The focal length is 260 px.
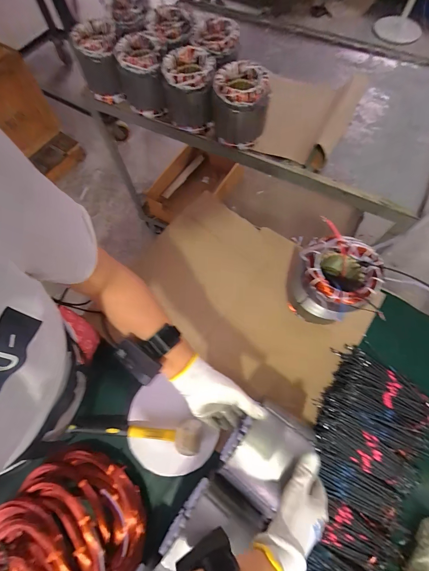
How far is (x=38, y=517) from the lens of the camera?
17.94 inches

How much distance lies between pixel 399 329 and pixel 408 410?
203mm

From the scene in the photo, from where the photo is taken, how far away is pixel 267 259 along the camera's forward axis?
692mm

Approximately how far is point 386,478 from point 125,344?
54.4cm

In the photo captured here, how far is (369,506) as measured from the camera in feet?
1.54

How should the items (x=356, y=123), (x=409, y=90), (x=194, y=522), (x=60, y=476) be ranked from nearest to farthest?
(x=194, y=522)
(x=60, y=476)
(x=356, y=123)
(x=409, y=90)

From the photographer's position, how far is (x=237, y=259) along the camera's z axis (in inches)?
27.43

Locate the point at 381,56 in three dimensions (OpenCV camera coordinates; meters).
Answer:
(0.602, -0.826, 0.969)

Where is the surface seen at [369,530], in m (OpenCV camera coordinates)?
(0.281, 0.445, 0.459)

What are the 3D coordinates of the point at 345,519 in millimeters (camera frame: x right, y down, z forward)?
(237, 426, 459)

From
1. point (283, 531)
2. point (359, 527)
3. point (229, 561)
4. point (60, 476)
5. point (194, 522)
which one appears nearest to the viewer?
point (229, 561)

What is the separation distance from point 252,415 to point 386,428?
12.45 inches

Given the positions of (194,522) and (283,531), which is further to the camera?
(194,522)

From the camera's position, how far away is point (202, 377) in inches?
15.65

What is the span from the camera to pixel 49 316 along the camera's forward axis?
26.1cm

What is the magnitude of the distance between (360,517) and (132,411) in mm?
479

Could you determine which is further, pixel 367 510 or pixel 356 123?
pixel 356 123

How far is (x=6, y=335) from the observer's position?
0.716 ft

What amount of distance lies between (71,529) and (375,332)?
0.77m

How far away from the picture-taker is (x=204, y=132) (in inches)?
33.23

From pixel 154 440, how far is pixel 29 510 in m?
0.24

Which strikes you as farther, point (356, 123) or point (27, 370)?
point (356, 123)

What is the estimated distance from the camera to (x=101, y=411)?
1.862 ft
